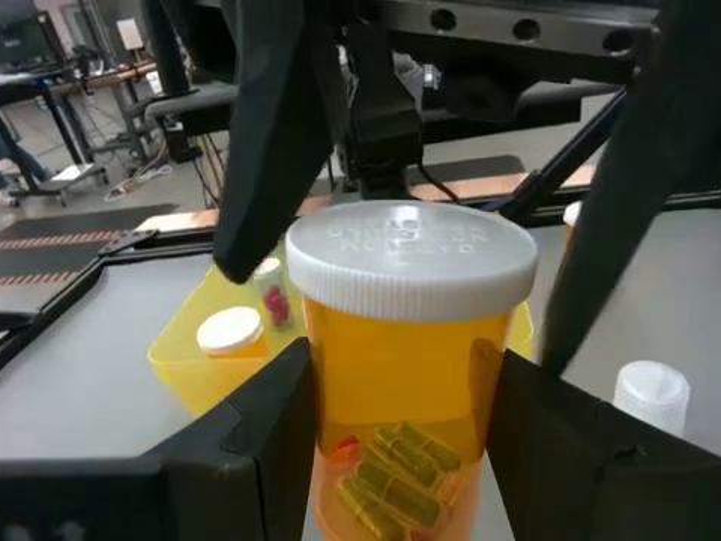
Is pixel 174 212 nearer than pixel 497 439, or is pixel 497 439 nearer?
pixel 497 439

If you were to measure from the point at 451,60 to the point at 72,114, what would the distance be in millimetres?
4445

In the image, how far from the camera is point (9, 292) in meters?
2.544

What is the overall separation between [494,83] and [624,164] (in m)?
0.064

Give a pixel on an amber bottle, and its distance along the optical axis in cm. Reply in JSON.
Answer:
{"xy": [409, 383], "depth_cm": 7.9}

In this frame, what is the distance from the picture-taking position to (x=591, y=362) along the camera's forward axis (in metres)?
0.340

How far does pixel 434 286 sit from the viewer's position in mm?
69

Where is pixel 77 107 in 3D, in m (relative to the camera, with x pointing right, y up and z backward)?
(-2.357, 1.356, -3.993)

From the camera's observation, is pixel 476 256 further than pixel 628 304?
No

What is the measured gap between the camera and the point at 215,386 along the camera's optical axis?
1.045 feet

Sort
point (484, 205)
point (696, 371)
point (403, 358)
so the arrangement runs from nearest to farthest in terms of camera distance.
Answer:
point (403, 358), point (696, 371), point (484, 205)

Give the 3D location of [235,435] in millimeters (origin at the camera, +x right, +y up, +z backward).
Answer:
(-17, -22, -64)

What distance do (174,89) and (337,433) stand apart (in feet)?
2.980

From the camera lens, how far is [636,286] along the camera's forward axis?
15.96 inches

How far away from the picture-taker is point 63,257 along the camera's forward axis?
2817 mm

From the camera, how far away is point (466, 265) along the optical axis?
0.243 ft

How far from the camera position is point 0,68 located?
3441 mm

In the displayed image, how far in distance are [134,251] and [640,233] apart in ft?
2.103
